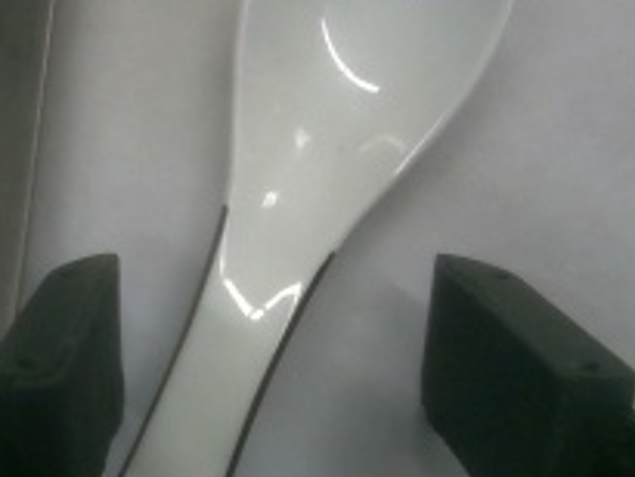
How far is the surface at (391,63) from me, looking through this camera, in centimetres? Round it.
11
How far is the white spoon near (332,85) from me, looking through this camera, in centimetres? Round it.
11
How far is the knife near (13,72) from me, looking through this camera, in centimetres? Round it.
11
